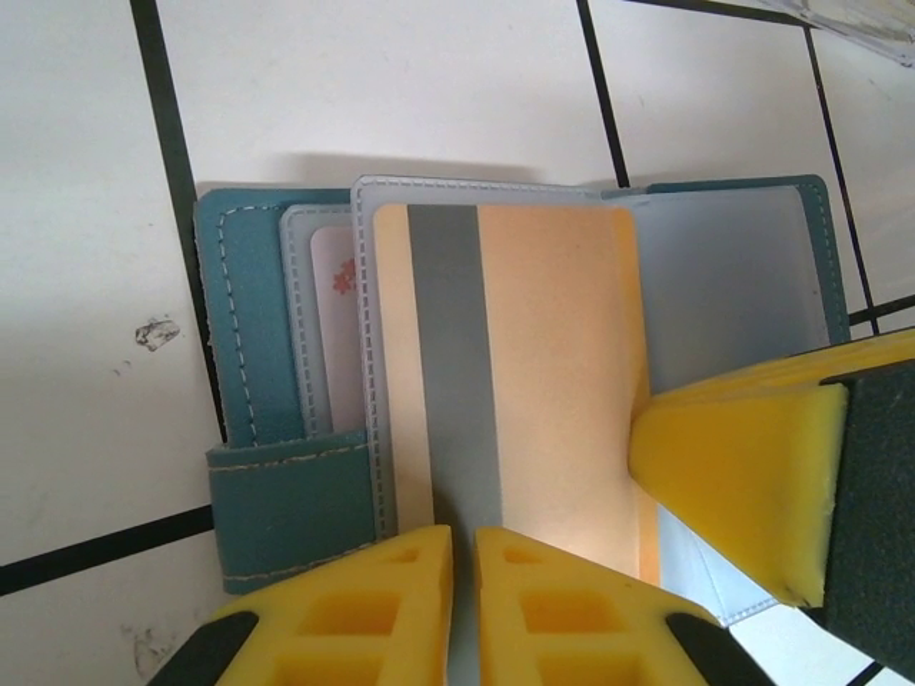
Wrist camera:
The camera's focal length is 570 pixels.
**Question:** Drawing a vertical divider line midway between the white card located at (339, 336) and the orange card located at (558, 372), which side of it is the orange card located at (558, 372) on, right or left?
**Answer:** right

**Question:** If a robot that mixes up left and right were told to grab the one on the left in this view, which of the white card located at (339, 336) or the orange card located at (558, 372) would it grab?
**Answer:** the orange card

